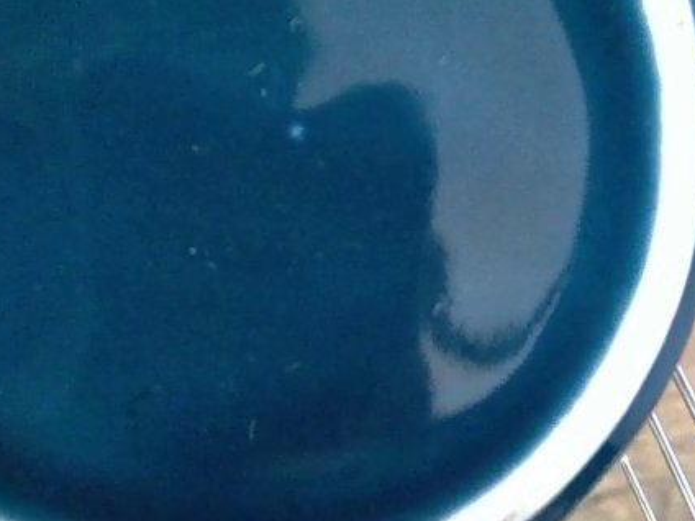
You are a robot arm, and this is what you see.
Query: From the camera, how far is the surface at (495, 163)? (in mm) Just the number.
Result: 69
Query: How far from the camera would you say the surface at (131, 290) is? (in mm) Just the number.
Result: 65
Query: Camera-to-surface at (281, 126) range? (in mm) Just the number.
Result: 67
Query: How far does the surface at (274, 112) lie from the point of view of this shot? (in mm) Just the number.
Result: 67
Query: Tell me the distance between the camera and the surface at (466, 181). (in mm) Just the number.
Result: 69
